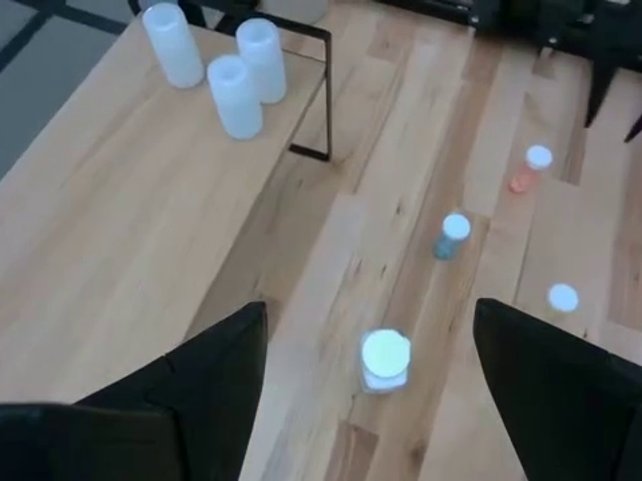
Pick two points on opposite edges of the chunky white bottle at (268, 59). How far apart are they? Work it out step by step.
Real size ≈ 2.8 cm
Edges: (248, 64), (283, 57)
Apparent size = sqrt((283 - 248)^2 + (64 - 57)^2) = 36 px
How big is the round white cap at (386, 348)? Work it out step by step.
Real size ≈ 3.7 cm
Edges: (386, 330), (386, 377)
Apparent size = 377 - 330 = 47 px
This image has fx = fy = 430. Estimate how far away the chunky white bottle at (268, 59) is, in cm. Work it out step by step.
Depth = focal length * real size / apparent size = 430 * 2.8 / 36 = 33.4 cm
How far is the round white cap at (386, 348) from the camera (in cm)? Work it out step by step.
Depth = focal length * real size / apparent size = 430 * 3.7 / 47 = 33.9 cm
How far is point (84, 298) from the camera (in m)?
0.303
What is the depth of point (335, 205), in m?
0.504
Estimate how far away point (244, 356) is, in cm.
8.5
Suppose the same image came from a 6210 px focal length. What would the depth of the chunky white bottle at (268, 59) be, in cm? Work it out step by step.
Depth = focal length * real size / apparent size = 6210 * 2.8 / 36 = 483.0 cm
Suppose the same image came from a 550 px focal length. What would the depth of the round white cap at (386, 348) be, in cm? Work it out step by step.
Depth = focal length * real size / apparent size = 550 * 3.7 / 47 = 43.3 cm
